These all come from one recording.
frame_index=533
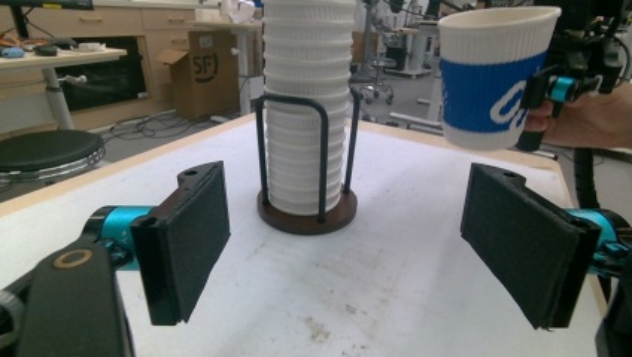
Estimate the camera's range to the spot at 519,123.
23.3 cm
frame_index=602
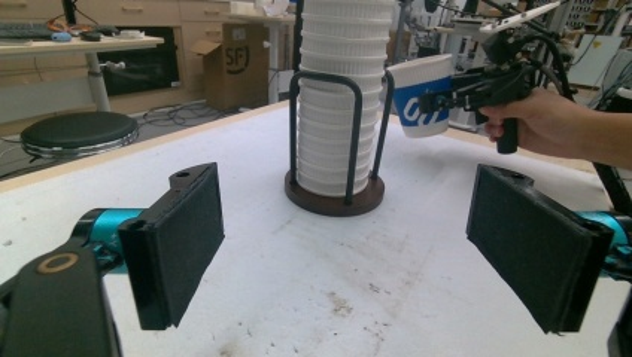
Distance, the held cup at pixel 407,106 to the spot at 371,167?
9.2 cm
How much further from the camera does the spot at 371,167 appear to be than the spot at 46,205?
10.7 cm
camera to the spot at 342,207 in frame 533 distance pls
33.7 cm
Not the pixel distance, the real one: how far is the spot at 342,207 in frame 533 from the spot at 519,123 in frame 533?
17.4 cm
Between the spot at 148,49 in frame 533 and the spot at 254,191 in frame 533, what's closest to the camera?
the spot at 254,191 in frame 533
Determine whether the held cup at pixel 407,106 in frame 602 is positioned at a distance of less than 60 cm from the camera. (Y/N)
Y
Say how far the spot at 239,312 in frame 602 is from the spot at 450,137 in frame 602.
46.4 cm
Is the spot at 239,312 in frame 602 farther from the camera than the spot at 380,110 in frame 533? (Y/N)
N
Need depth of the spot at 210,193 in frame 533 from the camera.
8.8 cm
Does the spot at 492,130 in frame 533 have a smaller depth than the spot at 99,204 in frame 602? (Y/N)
Y
